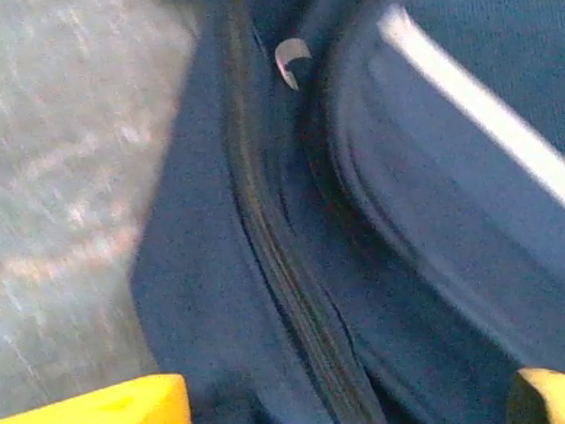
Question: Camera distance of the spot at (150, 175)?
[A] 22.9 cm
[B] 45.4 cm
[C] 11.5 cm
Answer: A

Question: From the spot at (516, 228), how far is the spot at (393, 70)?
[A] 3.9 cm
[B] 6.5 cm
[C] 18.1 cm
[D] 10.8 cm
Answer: B

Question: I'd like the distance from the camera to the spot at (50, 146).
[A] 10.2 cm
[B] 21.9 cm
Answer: B

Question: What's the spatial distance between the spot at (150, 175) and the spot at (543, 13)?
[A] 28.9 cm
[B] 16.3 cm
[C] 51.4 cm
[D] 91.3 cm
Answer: B

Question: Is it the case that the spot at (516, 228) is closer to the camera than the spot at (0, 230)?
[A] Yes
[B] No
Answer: A

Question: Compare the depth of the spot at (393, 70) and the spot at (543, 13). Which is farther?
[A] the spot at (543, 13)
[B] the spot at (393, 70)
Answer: A

